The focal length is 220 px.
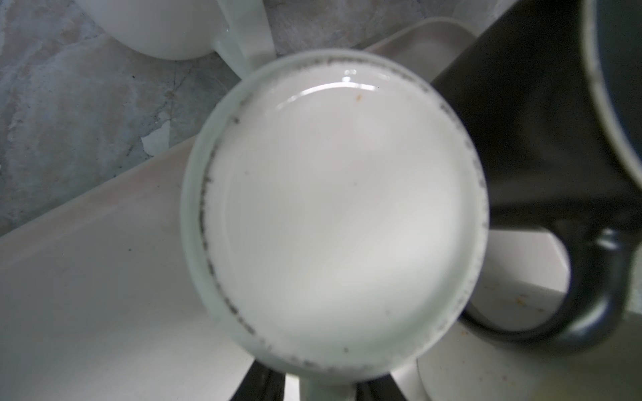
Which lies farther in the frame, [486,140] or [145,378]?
[145,378]

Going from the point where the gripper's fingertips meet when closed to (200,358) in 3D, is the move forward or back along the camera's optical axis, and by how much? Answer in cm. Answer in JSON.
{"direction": "forward", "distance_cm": 2.9}

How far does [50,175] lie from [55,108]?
0.113 ft

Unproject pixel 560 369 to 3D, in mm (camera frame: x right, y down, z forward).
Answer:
(80, 50, 73)

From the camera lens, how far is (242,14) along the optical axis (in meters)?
0.08

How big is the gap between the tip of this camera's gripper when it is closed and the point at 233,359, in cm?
6.2

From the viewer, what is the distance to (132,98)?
0.420 ft

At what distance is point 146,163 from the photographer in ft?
0.39

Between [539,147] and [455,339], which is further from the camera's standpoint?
[455,339]

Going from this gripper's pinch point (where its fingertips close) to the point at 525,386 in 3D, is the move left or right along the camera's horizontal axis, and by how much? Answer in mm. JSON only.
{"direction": "right", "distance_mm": 74}

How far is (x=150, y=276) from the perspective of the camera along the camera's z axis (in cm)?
12.2

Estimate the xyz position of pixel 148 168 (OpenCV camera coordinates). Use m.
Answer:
(-0.089, -0.019, 0.119)

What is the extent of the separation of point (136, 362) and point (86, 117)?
0.420 feet

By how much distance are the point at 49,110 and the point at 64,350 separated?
0.394ft

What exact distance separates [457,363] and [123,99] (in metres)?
0.22

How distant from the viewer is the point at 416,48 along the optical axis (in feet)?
0.47

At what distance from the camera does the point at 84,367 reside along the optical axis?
11.7cm

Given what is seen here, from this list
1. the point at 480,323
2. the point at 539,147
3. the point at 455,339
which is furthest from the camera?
the point at 455,339

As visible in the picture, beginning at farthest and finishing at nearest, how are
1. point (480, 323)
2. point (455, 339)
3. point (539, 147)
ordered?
point (455, 339) > point (480, 323) > point (539, 147)

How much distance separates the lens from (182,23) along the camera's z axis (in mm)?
106

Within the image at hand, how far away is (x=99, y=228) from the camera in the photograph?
0.12 metres

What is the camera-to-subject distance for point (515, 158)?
0.212ft

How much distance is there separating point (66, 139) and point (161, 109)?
0.05 m

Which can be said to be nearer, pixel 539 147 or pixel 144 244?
pixel 539 147

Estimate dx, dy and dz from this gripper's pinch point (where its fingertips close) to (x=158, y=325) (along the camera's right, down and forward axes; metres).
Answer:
(-0.085, 0.009, 0.027)

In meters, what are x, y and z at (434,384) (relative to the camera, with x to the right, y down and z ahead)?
(0.063, 0.088, 0.120)

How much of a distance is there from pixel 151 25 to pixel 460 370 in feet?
0.67
